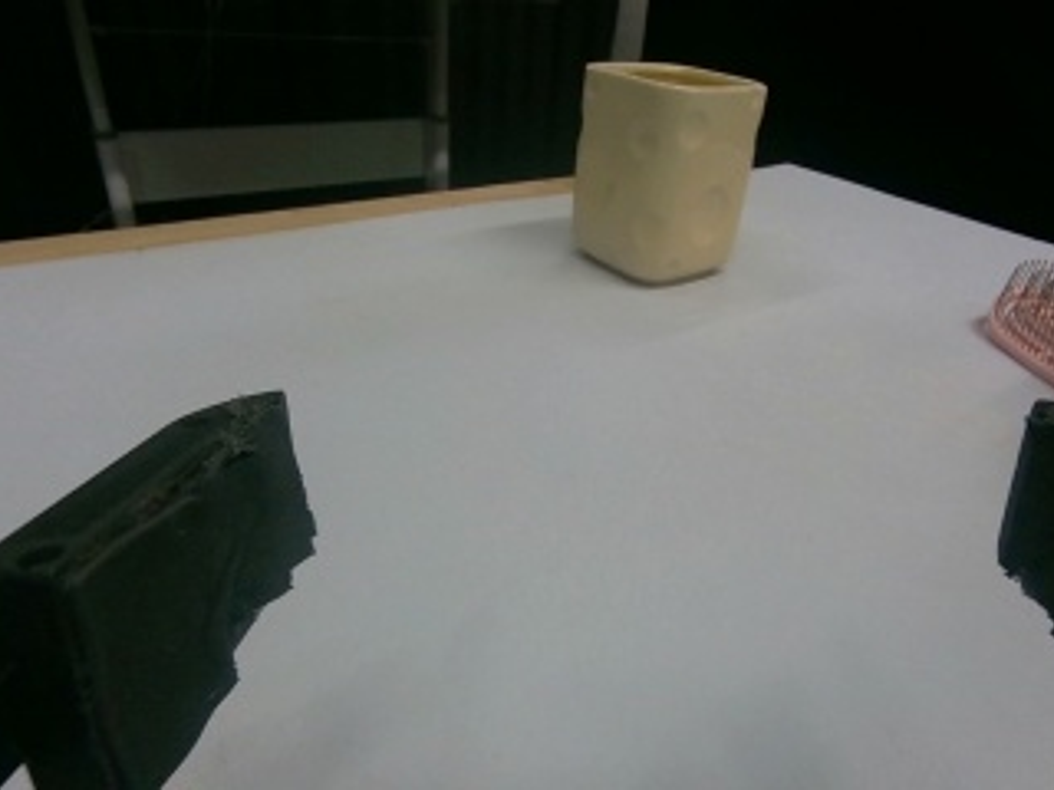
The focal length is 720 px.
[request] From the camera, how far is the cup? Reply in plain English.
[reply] It's 14.2 in away.
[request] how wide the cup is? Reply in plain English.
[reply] That'd be about 3.9 in.
